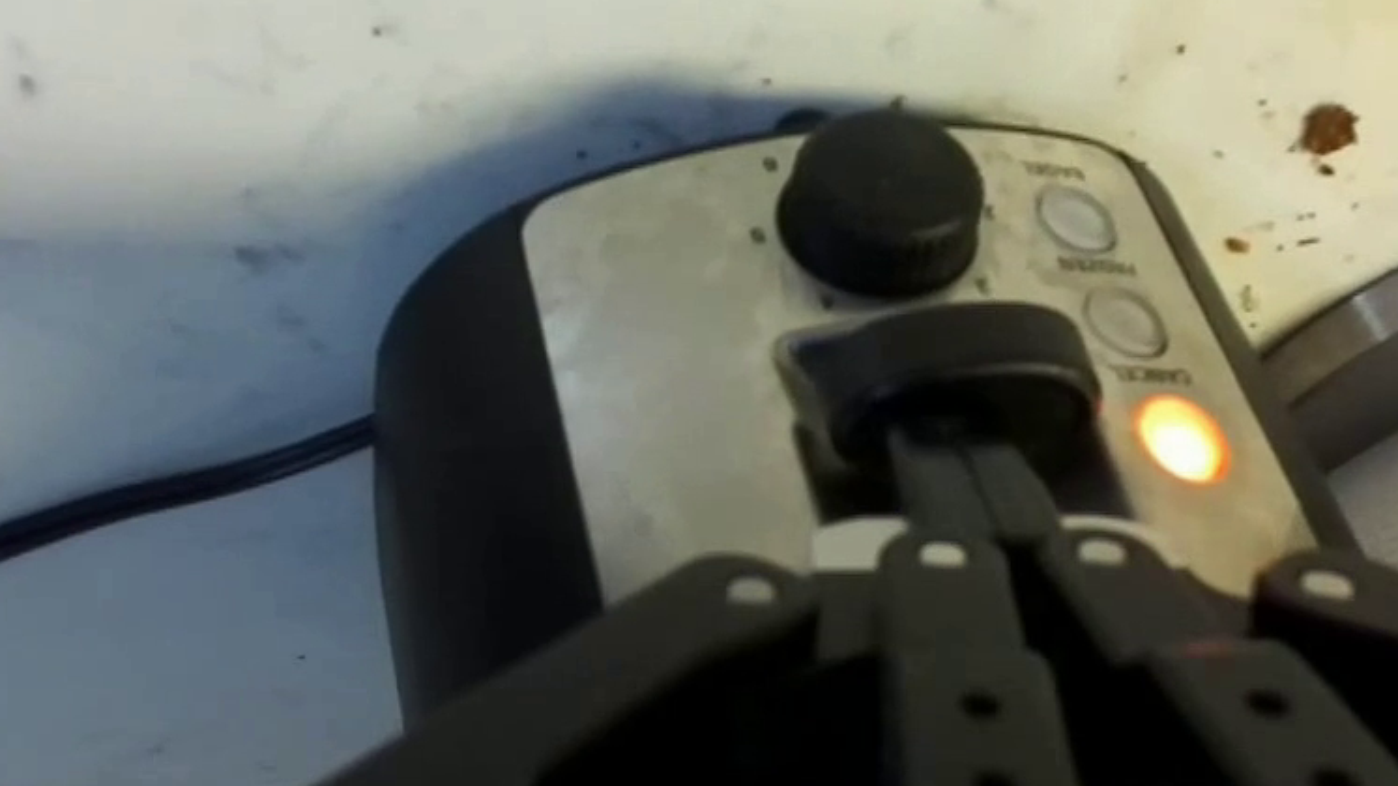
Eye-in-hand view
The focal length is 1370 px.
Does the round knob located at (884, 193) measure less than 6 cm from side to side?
yes

